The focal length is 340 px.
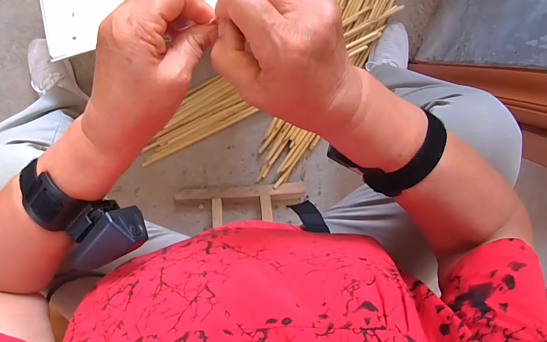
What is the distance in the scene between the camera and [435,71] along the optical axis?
60.1 centimetres

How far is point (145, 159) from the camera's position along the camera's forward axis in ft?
2.27

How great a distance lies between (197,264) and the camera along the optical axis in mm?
247

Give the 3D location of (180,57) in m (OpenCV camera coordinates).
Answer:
(-0.056, -0.069, 0.192)

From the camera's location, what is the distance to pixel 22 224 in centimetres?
19.1

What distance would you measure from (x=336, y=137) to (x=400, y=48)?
57.1 centimetres

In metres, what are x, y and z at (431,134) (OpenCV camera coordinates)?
(0.122, -0.021, 0.237)

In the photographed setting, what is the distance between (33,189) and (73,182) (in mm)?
34

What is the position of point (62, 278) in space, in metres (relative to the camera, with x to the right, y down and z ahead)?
(-0.200, 0.119, 0.281)

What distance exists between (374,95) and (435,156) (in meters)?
0.07

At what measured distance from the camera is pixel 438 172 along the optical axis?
0.777ft

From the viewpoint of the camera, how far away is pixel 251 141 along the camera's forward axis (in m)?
0.74

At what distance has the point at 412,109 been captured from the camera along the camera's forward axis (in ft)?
0.78

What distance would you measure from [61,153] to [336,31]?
0.19m

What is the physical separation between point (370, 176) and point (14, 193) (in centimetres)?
27.1

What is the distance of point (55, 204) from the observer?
191 mm

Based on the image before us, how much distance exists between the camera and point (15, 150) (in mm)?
264

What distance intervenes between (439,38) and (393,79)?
0.25m
